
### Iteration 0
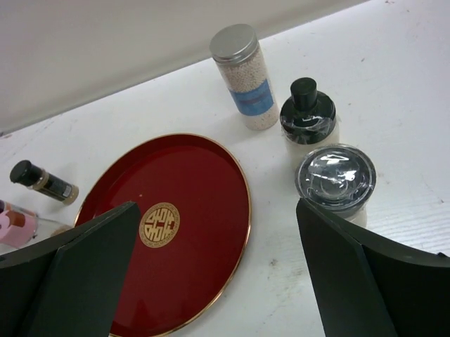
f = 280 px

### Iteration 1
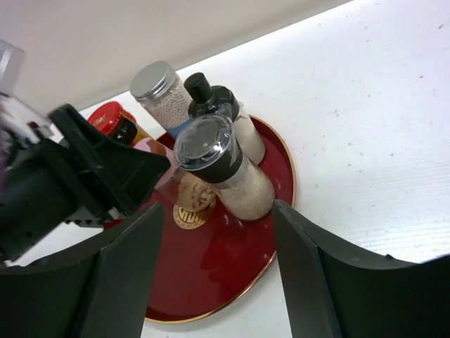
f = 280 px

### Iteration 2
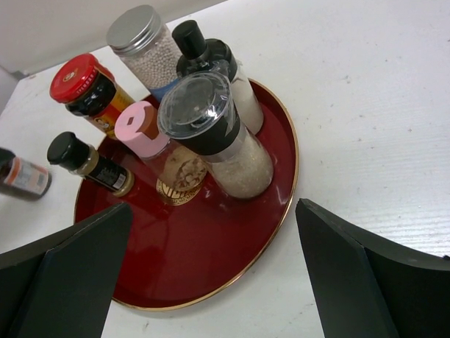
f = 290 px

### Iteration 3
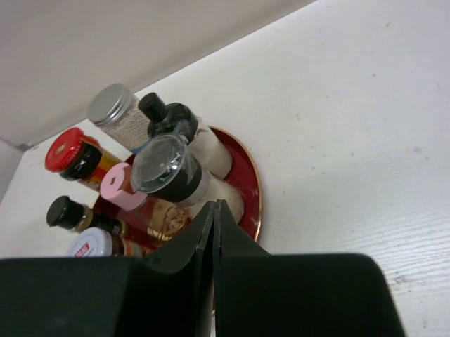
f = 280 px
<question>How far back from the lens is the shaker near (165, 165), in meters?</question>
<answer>0.240 m</answer>
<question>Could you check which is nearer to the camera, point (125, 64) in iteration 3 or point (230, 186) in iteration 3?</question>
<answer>Point (230, 186) in iteration 3</answer>
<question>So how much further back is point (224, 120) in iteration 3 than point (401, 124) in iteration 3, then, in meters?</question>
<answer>0.140 m</answer>
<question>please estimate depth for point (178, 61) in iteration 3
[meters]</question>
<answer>0.605 m</answer>
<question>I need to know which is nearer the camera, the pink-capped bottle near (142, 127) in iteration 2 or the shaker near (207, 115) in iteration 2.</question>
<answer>The shaker</answer>
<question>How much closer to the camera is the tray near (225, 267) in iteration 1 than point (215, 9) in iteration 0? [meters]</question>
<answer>0.197 m</answer>
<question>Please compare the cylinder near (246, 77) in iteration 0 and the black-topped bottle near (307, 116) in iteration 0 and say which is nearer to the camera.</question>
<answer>The black-topped bottle</answer>
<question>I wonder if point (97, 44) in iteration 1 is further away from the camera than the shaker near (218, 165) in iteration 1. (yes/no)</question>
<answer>Yes</answer>
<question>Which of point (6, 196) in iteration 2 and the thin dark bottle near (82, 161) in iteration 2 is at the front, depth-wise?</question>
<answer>The thin dark bottle near (82, 161) in iteration 2</answer>
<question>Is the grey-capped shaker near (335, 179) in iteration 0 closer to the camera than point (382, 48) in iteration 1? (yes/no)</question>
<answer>Yes</answer>
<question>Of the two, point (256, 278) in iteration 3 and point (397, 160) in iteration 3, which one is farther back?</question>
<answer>Point (397, 160) in iteration 3</answer>
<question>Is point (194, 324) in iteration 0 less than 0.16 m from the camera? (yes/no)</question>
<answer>No</answer>
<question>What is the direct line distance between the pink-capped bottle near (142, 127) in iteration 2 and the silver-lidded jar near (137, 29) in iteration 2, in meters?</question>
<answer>0.093 m</answer>
